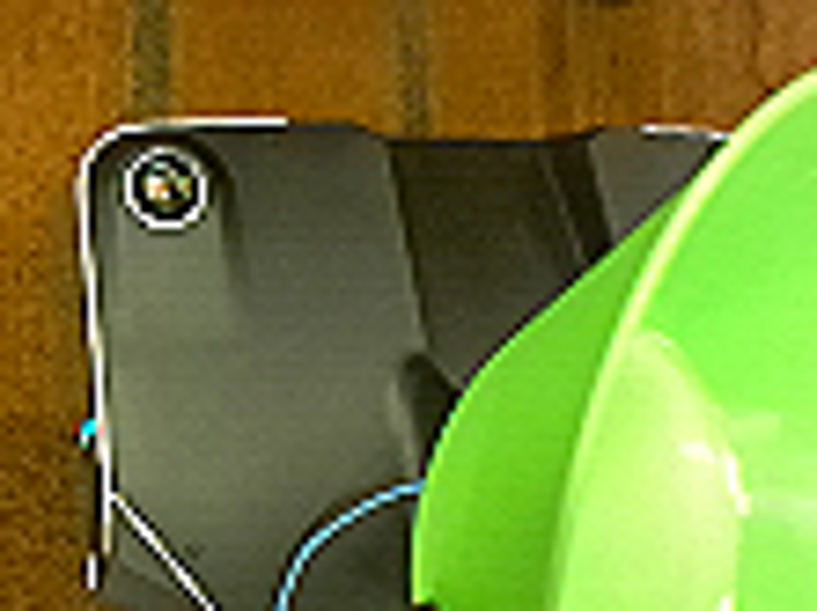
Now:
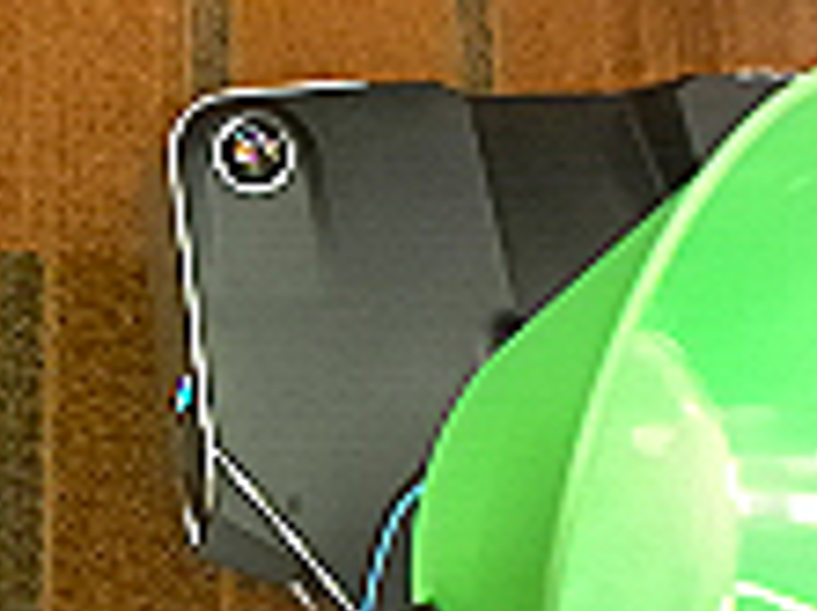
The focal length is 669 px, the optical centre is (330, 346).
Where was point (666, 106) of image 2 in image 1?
[578, 157]
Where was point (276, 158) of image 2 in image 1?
[187, 195]
